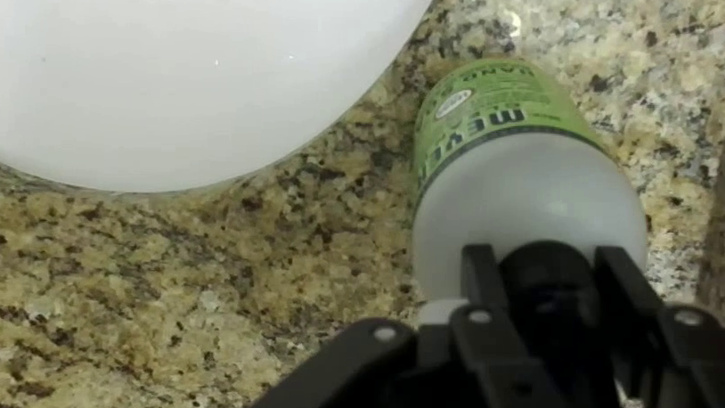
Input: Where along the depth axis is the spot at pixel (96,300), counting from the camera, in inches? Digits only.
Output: 13.3
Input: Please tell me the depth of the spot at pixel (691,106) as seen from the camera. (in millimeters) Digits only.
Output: 279
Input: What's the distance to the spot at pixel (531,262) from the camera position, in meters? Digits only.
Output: 0.146
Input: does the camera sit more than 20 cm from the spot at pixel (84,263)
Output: Yes
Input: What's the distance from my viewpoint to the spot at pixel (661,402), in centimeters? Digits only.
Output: 11.8
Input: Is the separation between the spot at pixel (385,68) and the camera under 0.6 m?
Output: Yes
